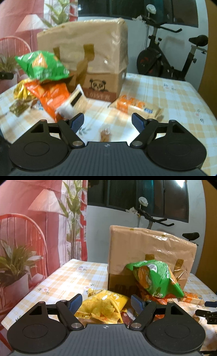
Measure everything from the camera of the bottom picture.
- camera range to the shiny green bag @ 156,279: 0.164 m
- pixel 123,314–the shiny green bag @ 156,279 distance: 0.145 m
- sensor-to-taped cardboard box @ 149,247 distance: 0.250 m
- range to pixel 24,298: 0.273 m
